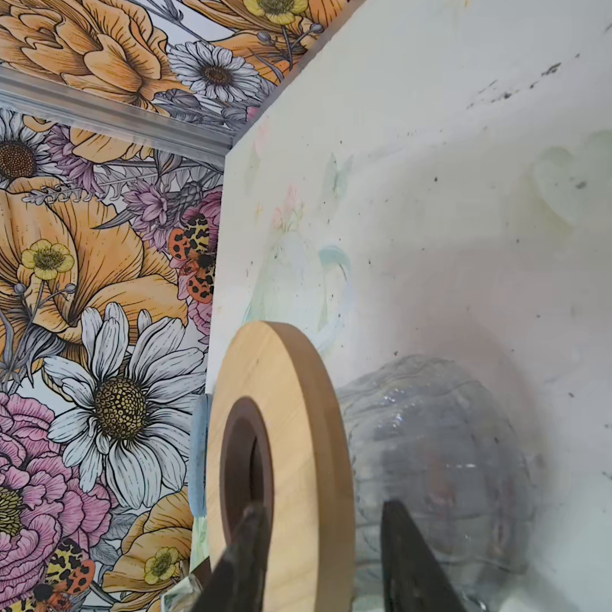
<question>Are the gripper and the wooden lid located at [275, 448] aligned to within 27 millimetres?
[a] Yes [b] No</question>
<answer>a</answer>
